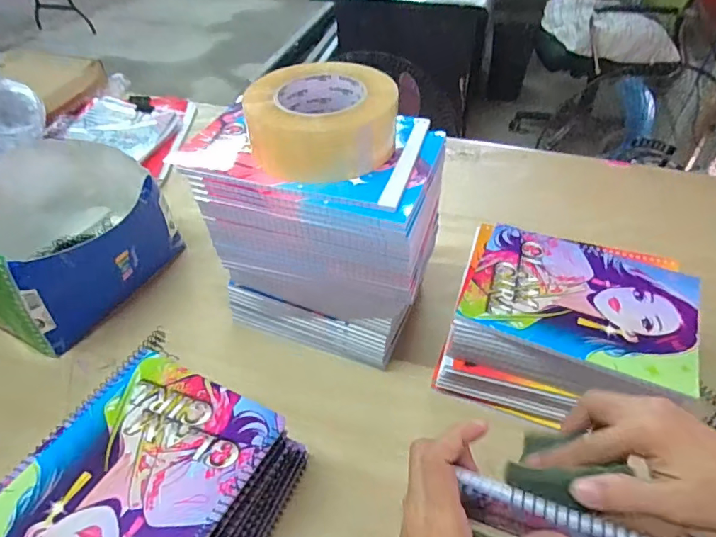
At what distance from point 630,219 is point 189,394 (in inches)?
27.34

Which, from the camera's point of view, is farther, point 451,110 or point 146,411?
point 451,110

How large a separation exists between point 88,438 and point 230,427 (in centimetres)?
10.7

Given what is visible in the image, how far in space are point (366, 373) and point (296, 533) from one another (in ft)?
0.59

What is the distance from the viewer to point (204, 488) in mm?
338

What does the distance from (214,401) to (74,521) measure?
0.389 ft

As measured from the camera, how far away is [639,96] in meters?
1.06

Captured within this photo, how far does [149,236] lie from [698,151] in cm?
220.9

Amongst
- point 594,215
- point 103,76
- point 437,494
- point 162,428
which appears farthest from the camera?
point 103,76

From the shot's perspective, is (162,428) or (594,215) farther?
(594,215)

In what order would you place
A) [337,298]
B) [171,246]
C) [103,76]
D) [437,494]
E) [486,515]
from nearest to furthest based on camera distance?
[437,494] → [486,515] → [337,298] → [171,246] → [103,76]

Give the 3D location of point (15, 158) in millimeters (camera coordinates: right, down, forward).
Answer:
(-453, -146, 635)

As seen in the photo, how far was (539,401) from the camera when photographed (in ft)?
1.50

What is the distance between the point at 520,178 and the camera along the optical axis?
823 millimetres

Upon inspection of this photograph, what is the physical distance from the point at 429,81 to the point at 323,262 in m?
2.05

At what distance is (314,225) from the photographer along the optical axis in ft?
1.33

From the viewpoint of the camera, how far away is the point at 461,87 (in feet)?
7.25

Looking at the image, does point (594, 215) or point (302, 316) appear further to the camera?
point (594, 215)

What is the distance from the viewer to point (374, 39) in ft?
7.45

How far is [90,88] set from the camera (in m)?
1.04

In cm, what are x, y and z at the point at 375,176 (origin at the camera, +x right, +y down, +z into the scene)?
(1.5, -7.9, 40.9)

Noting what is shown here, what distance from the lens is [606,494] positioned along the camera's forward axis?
273mm

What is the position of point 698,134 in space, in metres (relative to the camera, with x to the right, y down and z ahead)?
(1.393, -0.546, 1.951)
